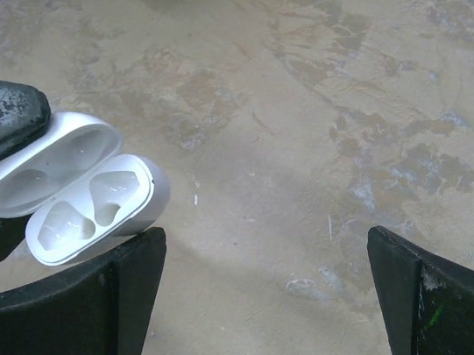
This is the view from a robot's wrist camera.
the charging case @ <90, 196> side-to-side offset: left by 5.6cm
